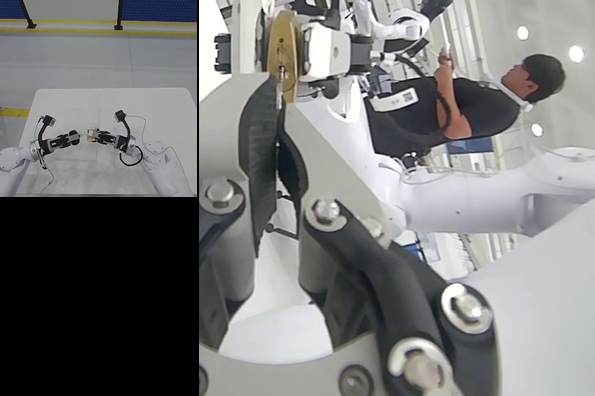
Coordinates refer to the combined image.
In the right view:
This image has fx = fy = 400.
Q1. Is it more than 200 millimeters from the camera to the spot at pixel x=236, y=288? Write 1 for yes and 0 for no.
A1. 0

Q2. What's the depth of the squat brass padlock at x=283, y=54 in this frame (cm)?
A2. 14.0 centimeters

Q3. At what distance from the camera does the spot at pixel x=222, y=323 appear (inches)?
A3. 3.6 inches

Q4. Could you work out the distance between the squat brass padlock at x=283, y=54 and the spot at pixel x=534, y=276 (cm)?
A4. 35.0 centimeters

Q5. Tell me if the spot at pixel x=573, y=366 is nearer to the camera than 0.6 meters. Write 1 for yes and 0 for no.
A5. 1

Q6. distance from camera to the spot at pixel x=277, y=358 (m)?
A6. 0.388 meters

